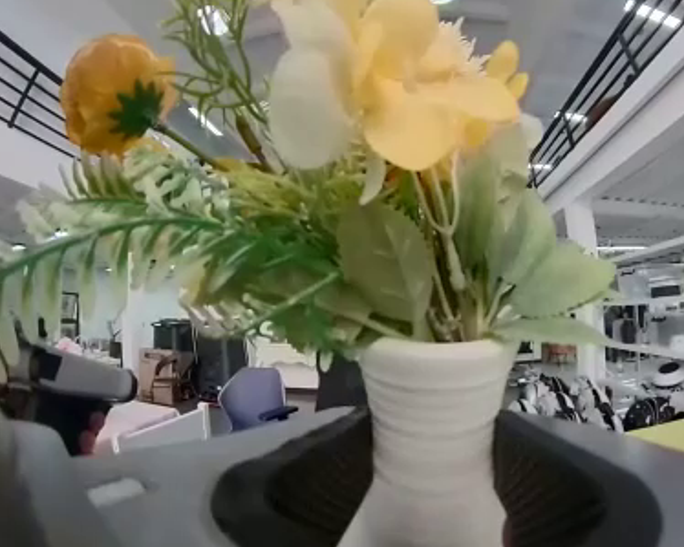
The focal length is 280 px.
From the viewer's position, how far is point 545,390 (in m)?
1.93

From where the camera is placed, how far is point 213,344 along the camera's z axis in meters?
3.59

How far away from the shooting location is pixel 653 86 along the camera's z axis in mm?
920

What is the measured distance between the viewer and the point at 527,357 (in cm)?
529.0

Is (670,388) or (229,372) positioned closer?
(670,388)

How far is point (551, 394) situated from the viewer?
69.28 inches

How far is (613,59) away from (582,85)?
2.011 feet

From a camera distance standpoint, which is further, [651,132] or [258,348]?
[258,348]

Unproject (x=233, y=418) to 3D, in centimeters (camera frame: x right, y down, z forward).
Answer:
(-73.1, 89.7, 169.5)

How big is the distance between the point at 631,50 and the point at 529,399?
354.8cm

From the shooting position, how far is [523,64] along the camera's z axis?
3.43 m

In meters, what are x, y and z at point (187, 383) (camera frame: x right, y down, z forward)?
(-2.096, 1.396, 3.534)

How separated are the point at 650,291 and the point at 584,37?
202.14 inches

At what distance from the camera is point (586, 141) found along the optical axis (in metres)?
1.90

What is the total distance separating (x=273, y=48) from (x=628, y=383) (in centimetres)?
812.2

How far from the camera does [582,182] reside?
2.15 m

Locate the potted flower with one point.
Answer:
(397, 363)
